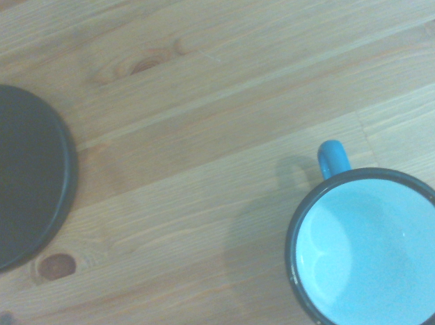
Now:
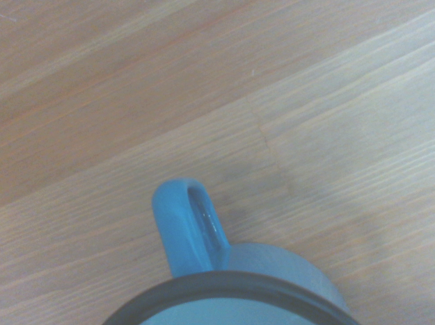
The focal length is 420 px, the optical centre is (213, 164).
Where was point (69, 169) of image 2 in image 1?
[241, 146]
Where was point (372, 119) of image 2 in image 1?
[429, 128]
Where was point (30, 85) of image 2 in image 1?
[222, 97]
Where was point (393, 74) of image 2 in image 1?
out of view
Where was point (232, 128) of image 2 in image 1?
[345, 128]
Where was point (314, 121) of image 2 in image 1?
[395, 127]
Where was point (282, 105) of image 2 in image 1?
[376, 117]
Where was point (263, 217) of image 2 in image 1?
hidden
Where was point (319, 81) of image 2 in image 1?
[398, 105]
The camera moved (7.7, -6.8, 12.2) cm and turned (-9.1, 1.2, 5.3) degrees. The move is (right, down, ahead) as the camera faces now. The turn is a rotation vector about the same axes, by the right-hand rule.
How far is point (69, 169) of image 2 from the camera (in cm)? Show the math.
Match in image 1: (241, 146)
Lens distortion: small
With the camera's turn undone = (241, 146) rotated by (9.1, -1.2, -5.3) degrees = (228, 76)
Parallax in x = 228 - 69 = 159 px
Pixels from centre = 228 - 213 = 15 px
Depth = (focal length * move right - pixels from centre * move ahead) / parallax = (420 * 7.7 - 15 * 12.2) / 159 = (3234 - 183) / 159 = 3051 / 159 = 19.2 cm
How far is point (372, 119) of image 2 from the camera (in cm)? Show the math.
Match in image 1: (429, 128)
Lens distortion: small
With the camera's turn undone = (429, 128) rotated by (9.1, -1.2, -5.3) degrees = (417, 40)
Parallax in y = 40 - 119 = -79 px
Pixels from centre = 40 - 164 = -124 px
Depth = (focal length * move down - pixels from centre * move ahead) / parallax = (420 * (-6.8) - (-124) * 12.2) / (-79) = (-2856 - (-1512.8)) / (-79) = -1343.2 / (-79) = 17.0 cm
